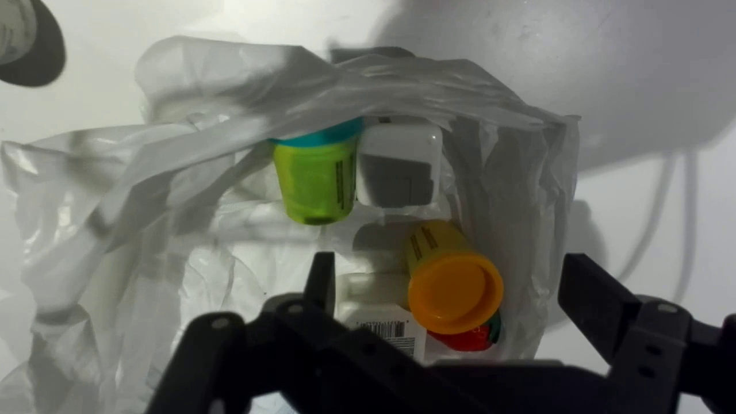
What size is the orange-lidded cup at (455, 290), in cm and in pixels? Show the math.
True size: about 6.1 cm
Opposite edges: (452, 224), (458, 333)
Size in the image = sqrt((458 - 452)^2 + (333 - 224)^2) = 109 px
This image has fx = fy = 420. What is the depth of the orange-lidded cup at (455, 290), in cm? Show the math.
Distance from the camera = focal length * true size / size in the image = 420 * 6.1 / 109 = 23.5 cm
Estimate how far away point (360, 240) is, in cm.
26.2
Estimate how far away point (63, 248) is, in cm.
14.0
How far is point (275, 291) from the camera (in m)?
0.270
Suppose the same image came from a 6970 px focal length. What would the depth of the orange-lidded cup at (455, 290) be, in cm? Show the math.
Distance from the camera = focal length * true size / size in the image = 6970 * 6.1 / 109 = 390.1 cm
